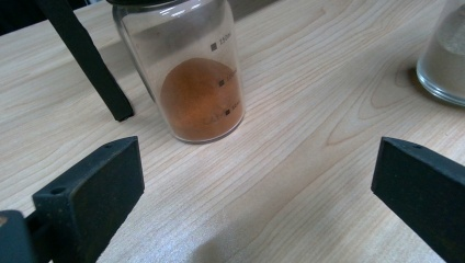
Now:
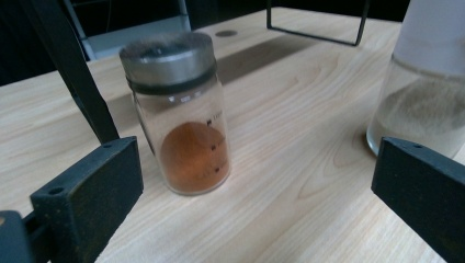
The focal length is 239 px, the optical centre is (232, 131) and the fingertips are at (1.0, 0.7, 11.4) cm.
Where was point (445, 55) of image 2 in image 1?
out of view
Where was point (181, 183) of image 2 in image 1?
[186, 130]
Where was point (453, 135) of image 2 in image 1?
out of view
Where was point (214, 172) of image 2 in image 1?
[224, 115]
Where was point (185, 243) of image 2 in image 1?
[193, 196]
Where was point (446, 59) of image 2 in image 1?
out of view
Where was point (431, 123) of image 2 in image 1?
out of view
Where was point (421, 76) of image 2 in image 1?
out of view
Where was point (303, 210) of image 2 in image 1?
[332, 159]
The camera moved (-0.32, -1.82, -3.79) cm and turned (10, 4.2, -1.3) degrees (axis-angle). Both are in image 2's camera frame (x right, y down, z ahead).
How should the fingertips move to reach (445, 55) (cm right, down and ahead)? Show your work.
In image 1: out of view, so can't triangulate
Estimated depth ≈ 16.1 cm
Right of the camera ≈ 14.5 cm
Down from the camera ≈ -5.2 cm
From the fingertips = (right, down, depth) − fingertips = (14.5, -5.2, 16.1) − (1.0, 0.7, 11.4) = (13.5, -5.9, 4.7) cm
Between the fingers? no
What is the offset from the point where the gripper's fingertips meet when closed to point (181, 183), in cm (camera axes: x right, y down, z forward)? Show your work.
In image 1: (186, 130)
Lens distortion: small
Corrected for the turn = (186, 130) rotated by (-10, -4.2, 1.3) degrees = (166, 171)
Disparity in x = 166 − 181 = -15 px
Pixels from centre = 166 − 232 = -66 px
Depth = (focal length × move right − pixels from centre × move ahead) ÷ disparity = (239 × (-0.32) − (-66) × (-3.79)) ÷ (-15) = (-76.48 − 250.14) ÷ (-15) = -326.62 ÷ (-15) = 21.8 cm
Right of the camera = (x − centre x) × depth ÷ focal length = (181 − 232) × 21.8 ÷ 239 = -4.7 cm
Down from the camera = (y − centre y) × depth ÷ focal length = (183 − 131) × 21.8 ÷ 239 = 4.7 cm
From the fingertips = (right, down, depth) − fingertips = (-4.7, 4.7, 21.8) − (1.0, 0.7, 11.4) = (-5.7, 4.0, 10.4) cm
Between the fingers? no
